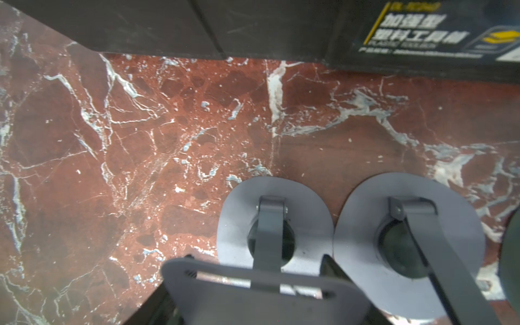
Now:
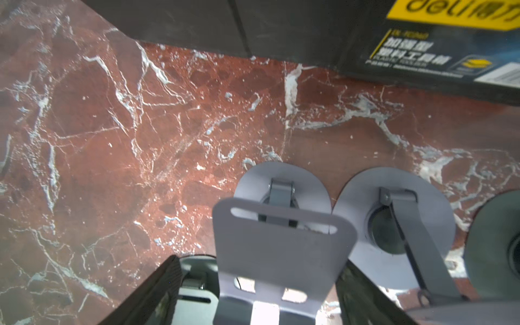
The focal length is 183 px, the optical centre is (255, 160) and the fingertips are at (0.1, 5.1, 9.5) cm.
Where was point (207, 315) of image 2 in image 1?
out of view
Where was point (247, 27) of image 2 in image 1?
[213, 22]
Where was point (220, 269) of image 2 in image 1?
out of view
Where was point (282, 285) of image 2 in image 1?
out of view
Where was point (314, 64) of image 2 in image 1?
[299, 59]
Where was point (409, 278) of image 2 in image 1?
[433, 305]
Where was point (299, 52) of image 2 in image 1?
[279, 47]
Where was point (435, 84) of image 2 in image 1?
[446, 69]
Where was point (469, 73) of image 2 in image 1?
[491, 51]
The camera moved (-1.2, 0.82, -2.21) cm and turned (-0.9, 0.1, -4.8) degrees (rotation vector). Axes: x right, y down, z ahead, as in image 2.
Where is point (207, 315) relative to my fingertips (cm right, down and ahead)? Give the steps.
In image 1: out of view, so can't triangulate
Depth by eye ≈ 14.2 cm
Right of the camera ≈ -3.7 cm
Down from the camera ≈ 11.3 cm
From the fingertips = (right, down, depth) - fingertips = (-3.7, 11.3, 14.2) - (0.1, 5.1, 9.5) = (-3.8, 6.2, 4.7) cm
Between the fingers? no
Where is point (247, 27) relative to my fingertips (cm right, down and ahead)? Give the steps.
In image 1: (213, 22)
Lens distortion: small
Without the rotation = (213, 22) rotated by (0.9, -0.1, 4.8) degrees = (224, 14)
Parallax in x = 224 - 247 = -23 px
Pixels from centre = 224 - 255 = -31 px
Depth = (focal length · move right - pixels from centre · move ahead) / parallax = (183 · (-1.2) - (-31) · (-2.21)) / (-23) = (-219.6 - 68.51) / (-23) = -288.11 / (-23) = 12.5 cm
Right of the camera ≈ -0.5 cm
Down from the camera ≈ -8.5 cm
From the fingertips = (right, down, depth) - fingertips = (-0.5, -8.5, 12.5) - (0.1, 5.1, 9.5) = (-0.6, -13.6, 3.0) cm
Between the fingers? no
